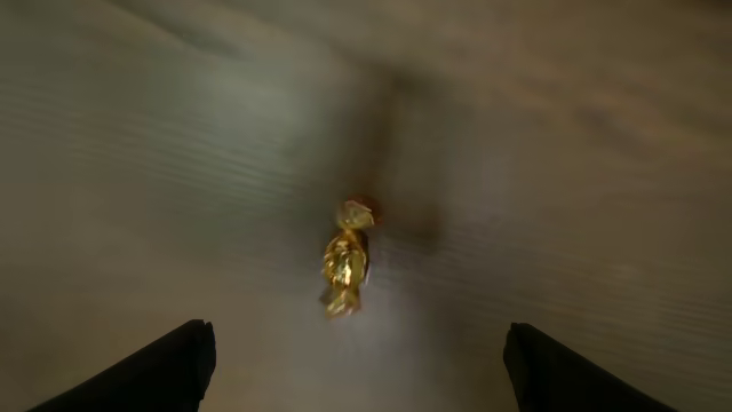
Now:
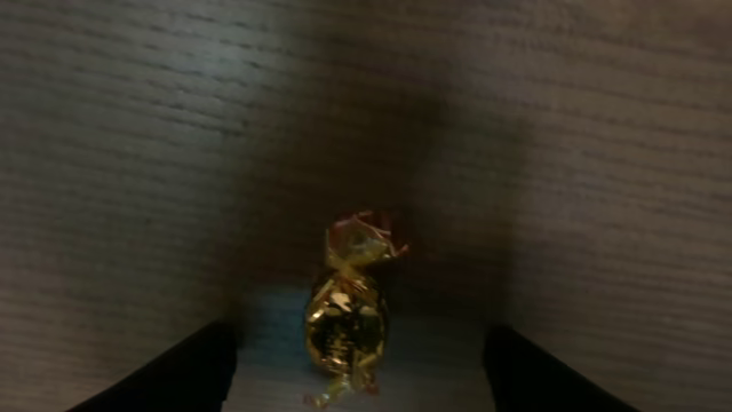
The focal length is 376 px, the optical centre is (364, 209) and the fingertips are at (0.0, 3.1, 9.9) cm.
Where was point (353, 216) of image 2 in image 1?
[353, 200]
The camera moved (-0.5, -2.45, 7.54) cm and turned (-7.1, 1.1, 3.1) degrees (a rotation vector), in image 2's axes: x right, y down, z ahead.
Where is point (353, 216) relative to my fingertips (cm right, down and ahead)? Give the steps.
Same point in image 1: (353, 200)
Lens distortion: small
Without the rotation = (353, 200) rotated by (7.1, -1.1, -3.1) degrees = (344, 154)
Parallax in y = 154 - 216 = -62 px
Pixels from centre = 154 - 209 = -55 px
Depth = (focal length · move down - pixels from centre · move ahead) / parallax = (376 · (-2.45) - (-55) · 7.54) / (-62) = (-921.2 - (-414.7)) / (-62) = -506.5 / (-62) = 8.2 cm
Right of the camera = (x - centre x) · depth / focal length = (353 - 364) · 8.2 / 376 = -0.2 cm
Down from the camera = (y - centre y) · depth / focal length = (216 - 209) · 8.2 / 376 = 0.2 cm
From the fingertips = (right, down, depth) - fingertips = (-0.2, 0.2, 8.2) - (0.0, 3.1, 9.9) = (-0.2, -2.9, -1.7) cm
Is that point where the fingertips would close? no
